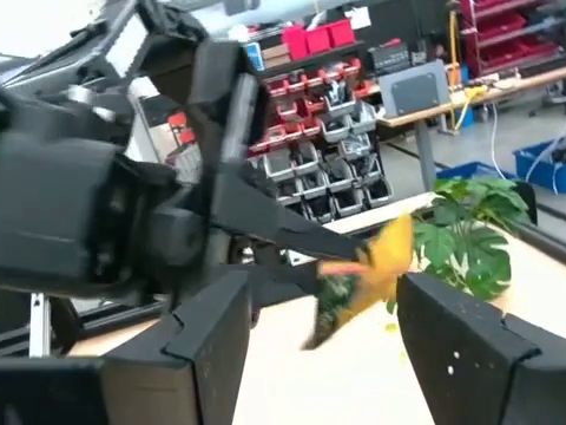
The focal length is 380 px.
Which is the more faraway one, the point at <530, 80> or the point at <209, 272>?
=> the point at <530, 80>
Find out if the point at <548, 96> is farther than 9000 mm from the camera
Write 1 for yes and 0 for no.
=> 0
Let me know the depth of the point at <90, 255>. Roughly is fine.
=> 120 mm
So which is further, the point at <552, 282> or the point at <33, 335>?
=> the point at <33, 335>
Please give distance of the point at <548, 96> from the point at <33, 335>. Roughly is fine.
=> 4951 mm
